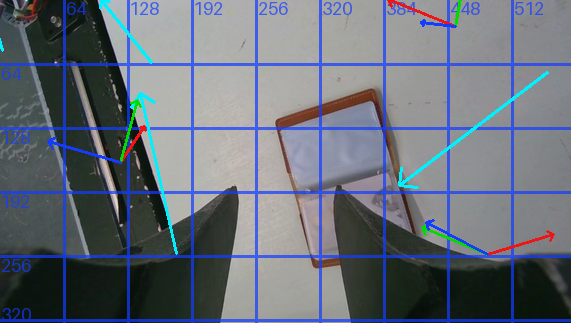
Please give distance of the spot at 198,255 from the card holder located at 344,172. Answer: 211 millimeters.
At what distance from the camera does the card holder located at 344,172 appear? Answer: 279 millimeters.
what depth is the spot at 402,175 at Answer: 272 millimeters.
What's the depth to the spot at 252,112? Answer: 318 millimeters.
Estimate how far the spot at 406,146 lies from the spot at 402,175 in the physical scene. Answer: 27 millimeters.
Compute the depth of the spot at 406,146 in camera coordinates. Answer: 271 millimeters.
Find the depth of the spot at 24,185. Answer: 421 millimeters.
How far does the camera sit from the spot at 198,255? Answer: 84 millimeters.
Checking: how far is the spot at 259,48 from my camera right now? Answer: 316 millimeters.
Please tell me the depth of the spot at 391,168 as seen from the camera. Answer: 270 millimeters.
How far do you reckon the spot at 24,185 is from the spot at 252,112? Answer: 375 millimeters.
